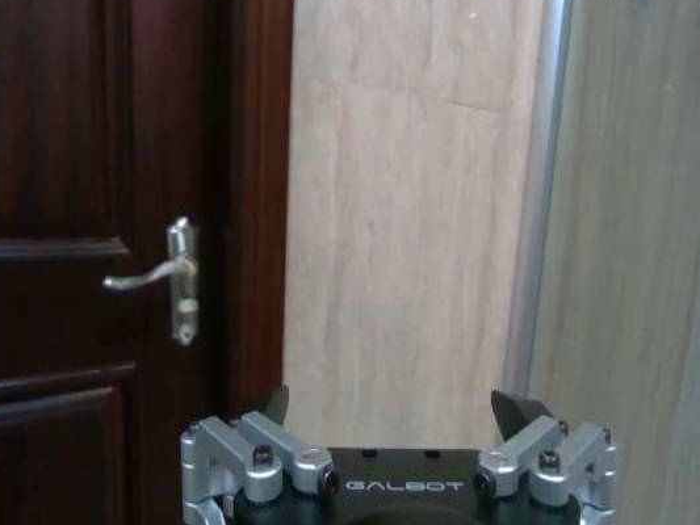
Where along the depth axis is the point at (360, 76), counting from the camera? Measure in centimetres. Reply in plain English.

64.3 centimetres.

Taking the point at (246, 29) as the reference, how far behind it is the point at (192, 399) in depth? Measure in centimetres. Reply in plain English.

14.2 centimetres farther.

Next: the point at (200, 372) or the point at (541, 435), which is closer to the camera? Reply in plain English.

The point at (541, 435) is the nearer one.

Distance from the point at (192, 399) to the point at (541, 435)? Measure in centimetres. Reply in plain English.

About 65.1 centimetres.

